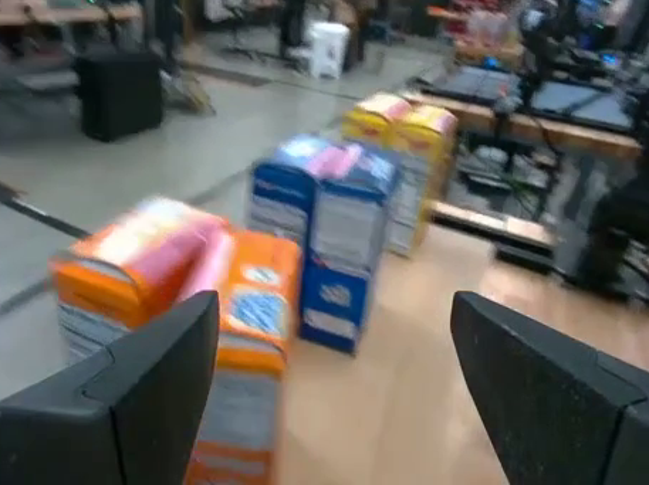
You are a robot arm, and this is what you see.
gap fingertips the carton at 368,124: 32 cm
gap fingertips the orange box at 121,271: 10 cm
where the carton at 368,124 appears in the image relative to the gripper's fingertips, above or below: above
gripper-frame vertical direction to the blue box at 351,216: down
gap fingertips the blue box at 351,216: 16 cm
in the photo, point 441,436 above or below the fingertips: below
